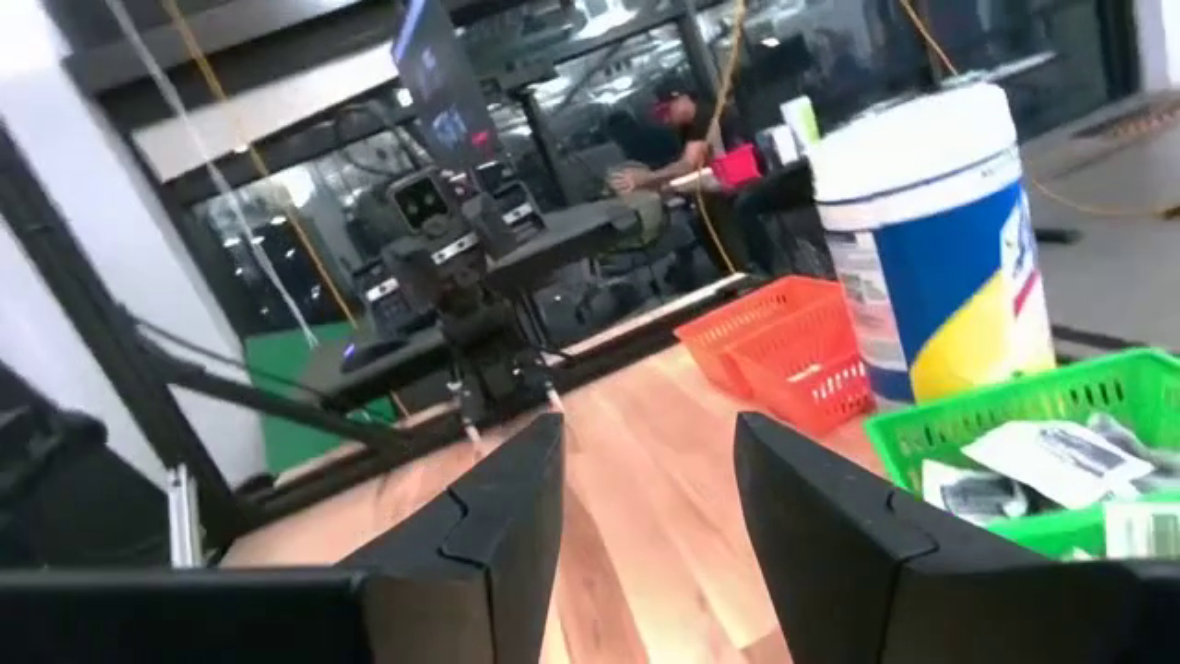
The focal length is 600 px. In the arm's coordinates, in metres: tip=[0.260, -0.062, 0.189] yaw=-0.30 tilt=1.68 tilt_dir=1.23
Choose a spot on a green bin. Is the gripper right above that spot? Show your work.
Green bin: pixel (1125, 384)
Spot straight below the gripper: below the picture
Gap right in the picture ~ 0.230 m
Gap up in the picture ~ 0.202 m
Picture right, in the arm's axes = (cos(yaw), sin(yaw)) = (cos(-0.30), sin(-0.30)) = (0.955, -0.296)
Picture up, in the arm's axes = (-sin(yaw), cos(yaw)) = (0.296, 0.955)
Move = gap right * picture right + gap up * picture up = 0.230 * (0.955, -0.296) + 0.202 * (0.296, 0.955) = (0.279, 0.125) m
New position = tip + move = (0.260, -0.062) + (0.279, 0.125) = (0.539, 0.063) m
Length of the move = sqrt(0.279**2 + 0.125**2) = 0.306 m
Lined up (within 0.02 m)? 0.306 >= 0.02, so no
